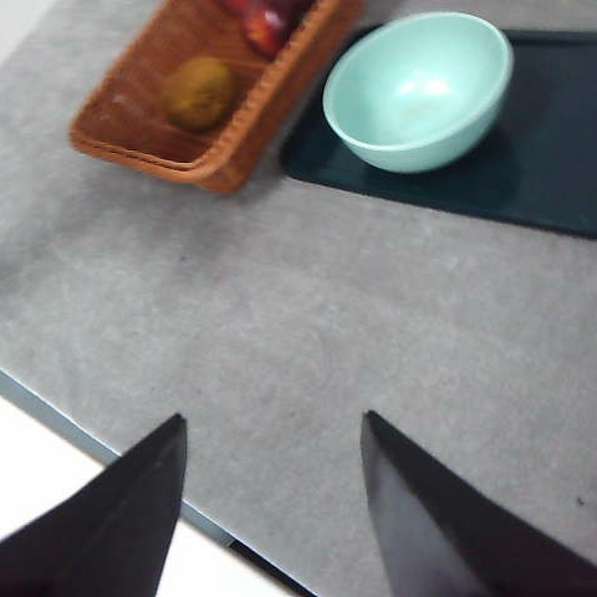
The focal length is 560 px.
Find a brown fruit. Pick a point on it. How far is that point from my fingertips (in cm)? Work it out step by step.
Where the fingertips would meet: pixel (275, 431), depth ≈ 12.3 cm
Brown fruit: pixel (200, 91), depth ≈ 48.0 cm
Forward = object depth - fingertip depth = 48.0 - 12.3 = 35.7 cm
Right of the fingertips ≈ -6.1 cm
Down from the fingertips ≈ -20.5 cm
Distance = √(forward² + right² + down²) = √(35.7² + (-6.1)² + (-20.5)²) = 41.6 cm
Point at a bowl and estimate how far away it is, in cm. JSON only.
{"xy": [419, 87], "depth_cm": 42.5}
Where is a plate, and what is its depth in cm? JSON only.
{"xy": [585, 163], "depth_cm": 35.4}
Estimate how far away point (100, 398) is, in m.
0.429
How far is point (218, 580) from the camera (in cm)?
33.2
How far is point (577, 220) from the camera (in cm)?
33.7
